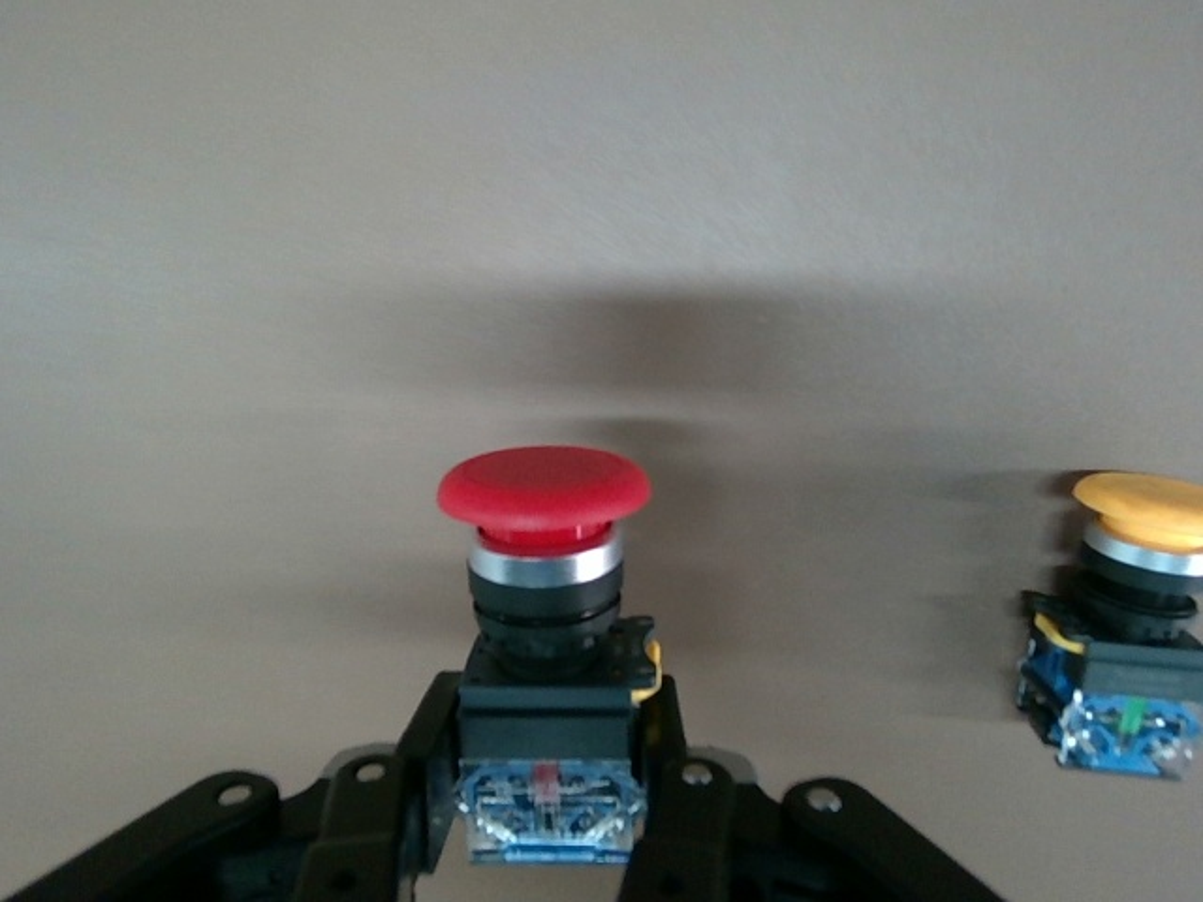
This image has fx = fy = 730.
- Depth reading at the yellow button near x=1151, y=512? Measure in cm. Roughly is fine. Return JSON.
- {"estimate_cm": 19}
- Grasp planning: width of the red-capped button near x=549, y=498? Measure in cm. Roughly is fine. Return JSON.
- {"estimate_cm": 4}
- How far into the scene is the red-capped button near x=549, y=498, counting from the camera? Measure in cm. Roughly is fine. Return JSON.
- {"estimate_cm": 13}
